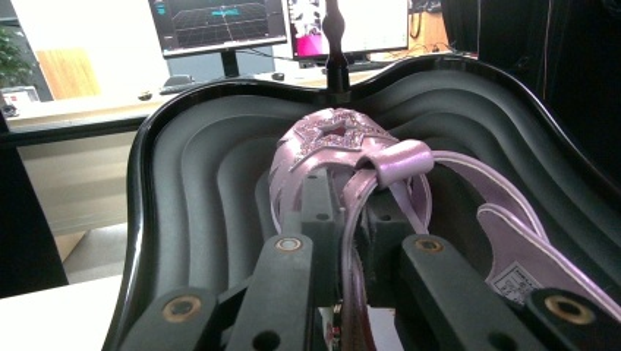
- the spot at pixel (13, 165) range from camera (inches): 33
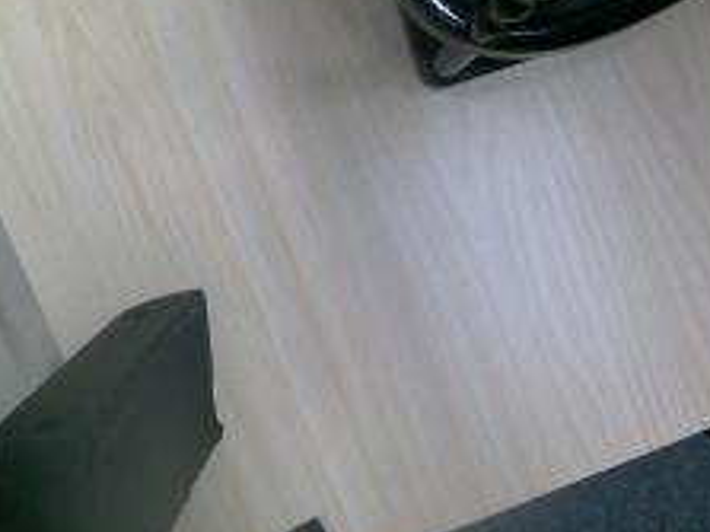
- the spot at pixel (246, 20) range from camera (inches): 14
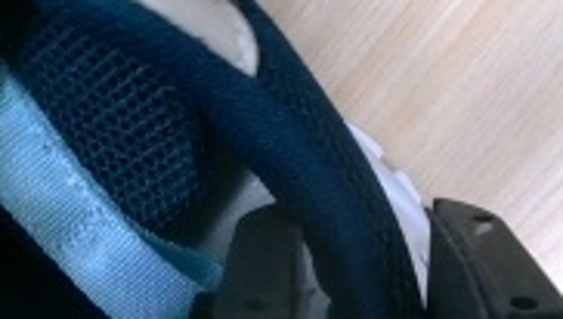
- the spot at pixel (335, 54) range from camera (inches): 6
